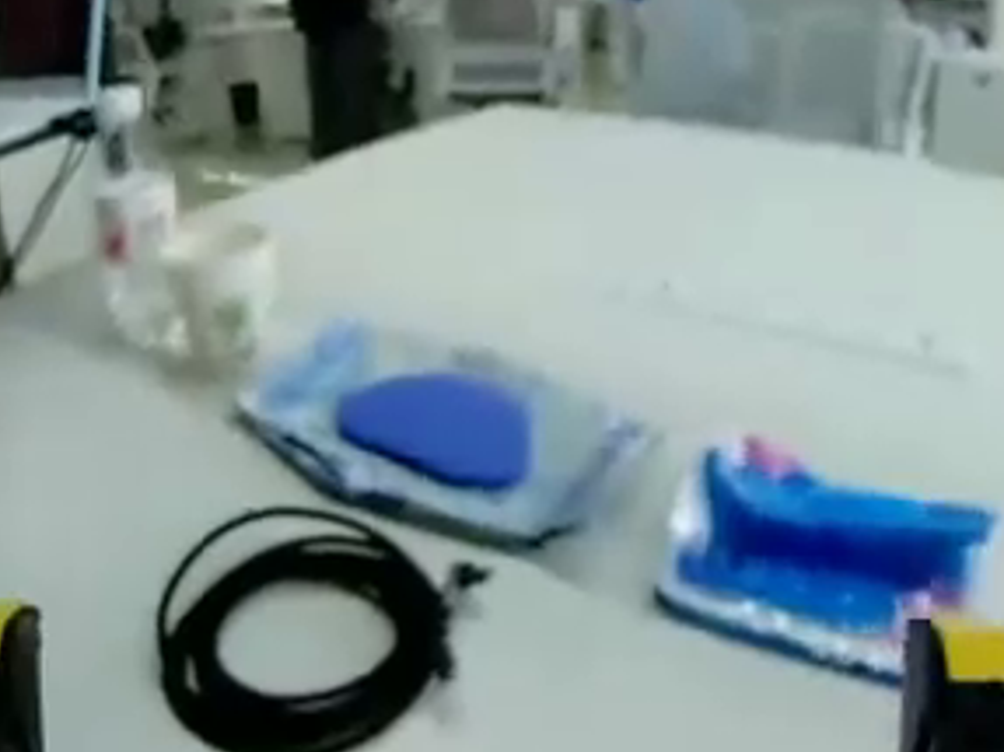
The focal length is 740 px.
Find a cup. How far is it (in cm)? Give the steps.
Location: (222, 267)
Endpoints: (176, 299), (271, 299)
Span in pixels = 271 - 176 = 95 px
Physical span: about 5.8 cm
Depth = focal length * physical span / span in pixels = 740 * 5.8 / 95 = 45.2 cm
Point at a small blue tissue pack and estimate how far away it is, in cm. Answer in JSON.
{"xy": [446, 438], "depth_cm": 36.1}
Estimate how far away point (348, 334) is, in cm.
44.5
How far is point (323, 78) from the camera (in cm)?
367.2
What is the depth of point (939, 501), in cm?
29.9
